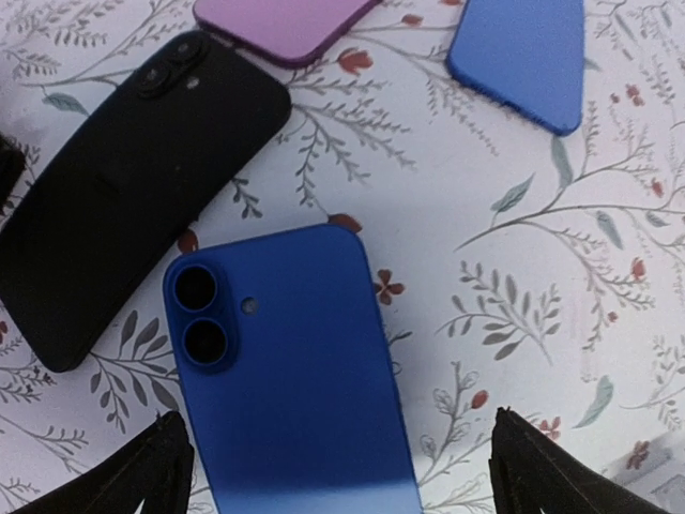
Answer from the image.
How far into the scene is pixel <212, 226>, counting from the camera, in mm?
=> 127 mm.
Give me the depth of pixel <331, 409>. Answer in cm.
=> 11.1 cm.
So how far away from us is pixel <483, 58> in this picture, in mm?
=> 142 mm.
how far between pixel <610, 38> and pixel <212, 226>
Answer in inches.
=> 10.3 in.
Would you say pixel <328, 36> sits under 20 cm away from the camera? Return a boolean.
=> True
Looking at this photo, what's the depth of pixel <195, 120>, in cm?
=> 12.6 cm.
